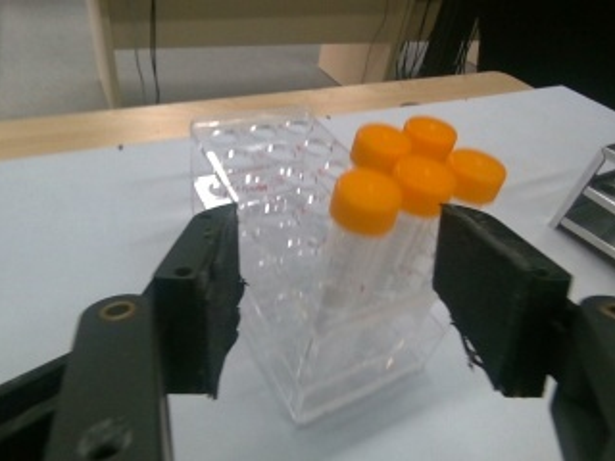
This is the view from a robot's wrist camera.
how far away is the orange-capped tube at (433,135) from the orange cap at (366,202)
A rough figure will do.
5 centimeters
